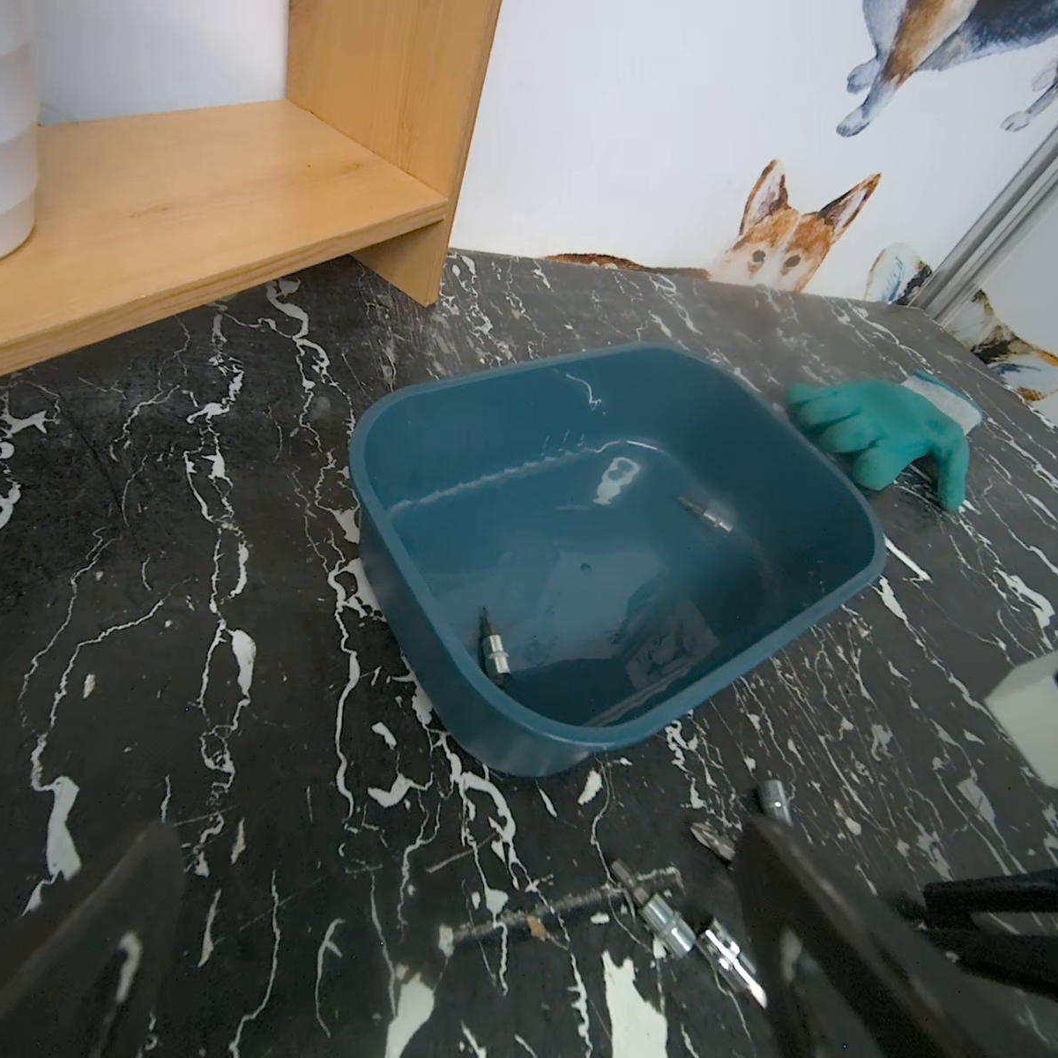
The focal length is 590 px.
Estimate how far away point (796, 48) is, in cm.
47.8
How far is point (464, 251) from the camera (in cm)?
49.6
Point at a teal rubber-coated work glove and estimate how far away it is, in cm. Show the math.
Position in the image: (884, 424)
Opposite edges: (787, 401), (969, 452)
Size in the image = √((969 - 787)² + (452 - 401)²) = 189 px
True size ≈ 13.6 cm
Distance = focal length · true size / size in the image = 590 · 13.6 / 189 = 42.5 cm
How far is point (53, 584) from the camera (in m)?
0.237
